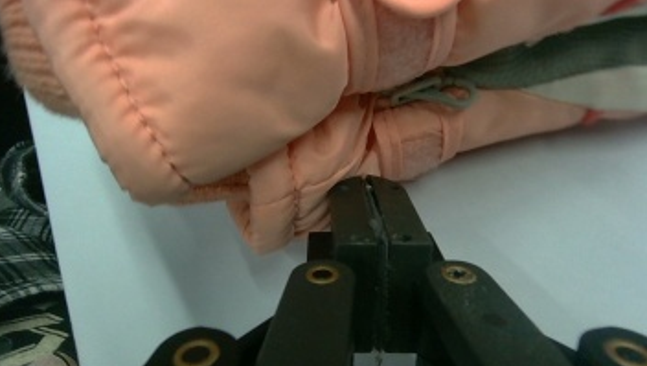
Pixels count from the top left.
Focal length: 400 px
distance camera to the spot at pixel x=460, y=245 (cm) = 13
nearer the camera, the spot at pixel x=278, y=125 or the spot at pixel x=227, y=317 = spot at pixel x=278, y=125
distance from the spot at pixel x=565, y=199 to the spot at pixel x=227, y=317 (cm) = 11
